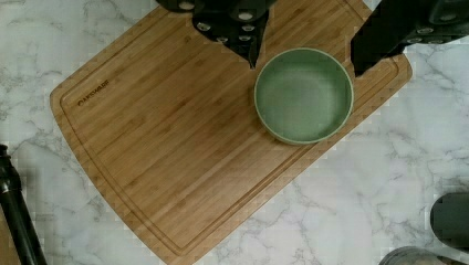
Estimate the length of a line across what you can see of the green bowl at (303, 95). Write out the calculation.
Real span ≈ 11.6 cm
Edges: (282, 52), (325, 138)
Apparent span = √((325 − 282)² + (138 − 52)²) = 96 px
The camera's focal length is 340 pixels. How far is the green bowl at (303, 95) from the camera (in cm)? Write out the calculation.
Distance = focal length × real span ÷ apparent span = 340 × 11.6 ÷ 96 = 41.1 cm
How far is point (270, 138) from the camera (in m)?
0.44
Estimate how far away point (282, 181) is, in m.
0.44
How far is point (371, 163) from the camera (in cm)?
44.6
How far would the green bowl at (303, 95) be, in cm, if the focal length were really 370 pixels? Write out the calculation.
Distance = focal length × real span ÷ apparent span = 370 × 11.6 ÷ 96 = 44.7 cm
